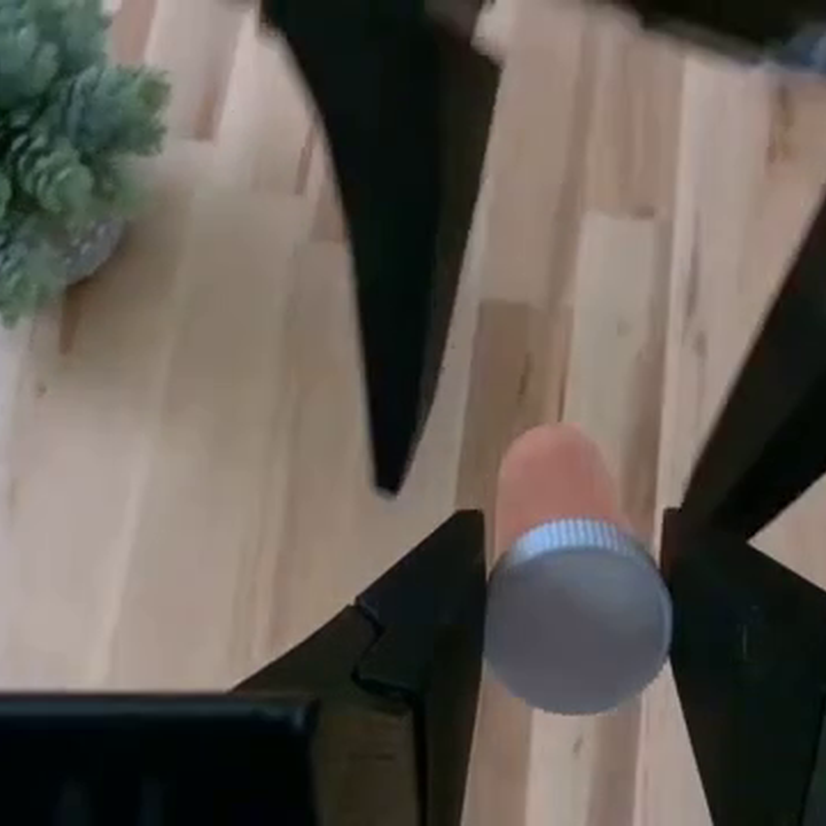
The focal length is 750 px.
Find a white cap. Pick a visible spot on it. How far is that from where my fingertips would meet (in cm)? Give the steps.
Where the fingertips would meet: at (580, 549), depth ~ 11.0 cm
White cap: at (577, 588), depth ~ 9.2 cm
Forward = object depth - fingertip depth = 9.2 - 11.0 = -1.8 cm
Right of the fingertips ~ -0.2 cm
Down from the fingertips ~ 0.2 cm
Distance = sqrt(forward**2 + right**2 + down**2) = sqrt((-1.8)**2 + (-0.2)**2 + 0.2**2) = 1.8 cm
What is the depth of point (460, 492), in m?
0.328
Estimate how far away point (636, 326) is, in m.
0.346
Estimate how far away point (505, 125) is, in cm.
36.3
